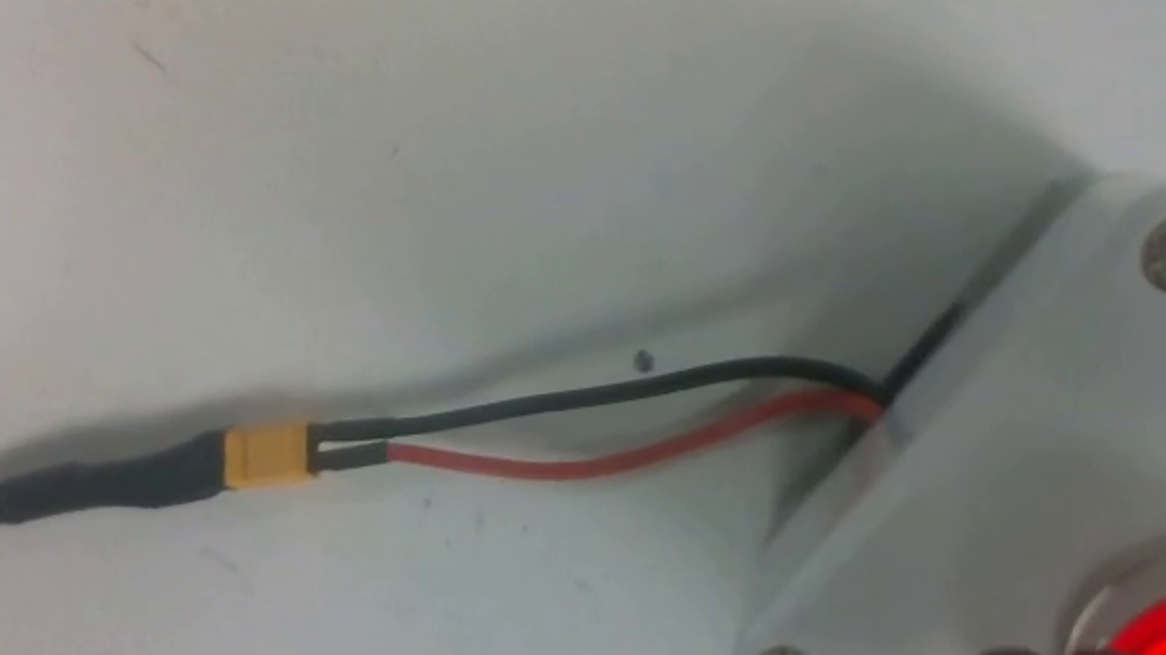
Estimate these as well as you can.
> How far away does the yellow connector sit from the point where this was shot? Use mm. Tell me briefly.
The distance between the lens and the yellow connector is 218 millimetres.
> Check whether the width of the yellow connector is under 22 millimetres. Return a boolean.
true
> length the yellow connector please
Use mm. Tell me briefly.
The length of the yellow connector is about 14 millimetres.
